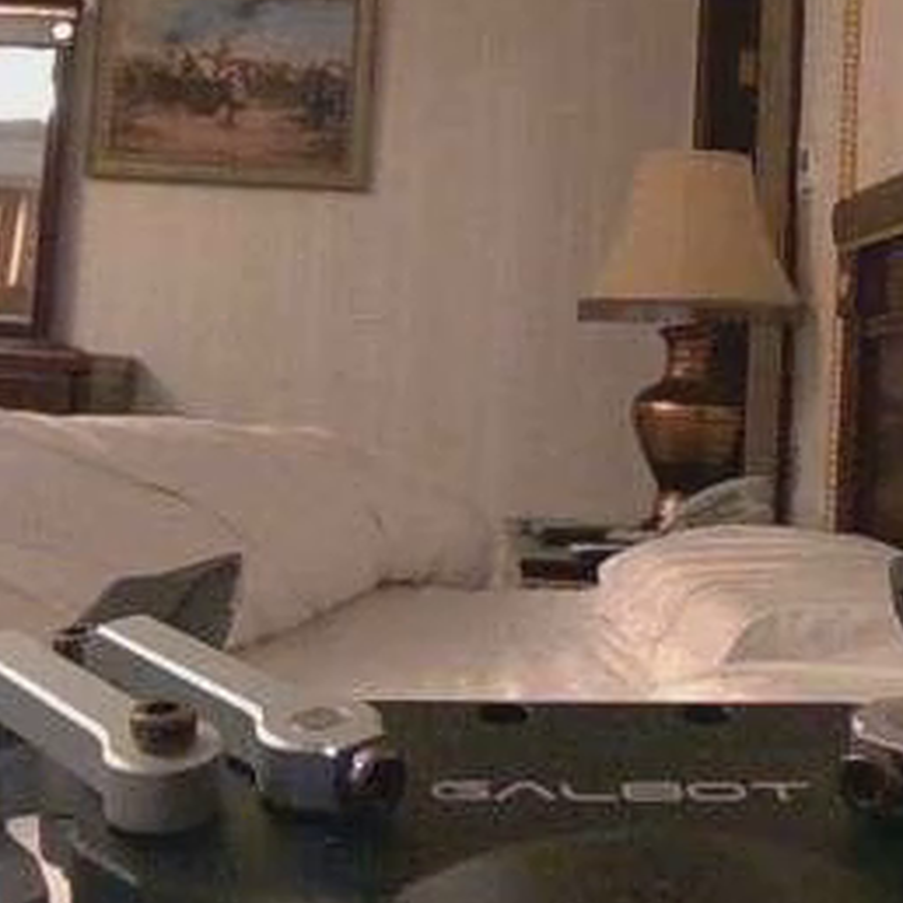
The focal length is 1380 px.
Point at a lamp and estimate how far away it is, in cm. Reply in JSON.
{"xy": [687, 267], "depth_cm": 235.4}
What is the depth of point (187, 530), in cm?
126.1
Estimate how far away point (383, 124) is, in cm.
369.6
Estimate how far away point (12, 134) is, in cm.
363.2
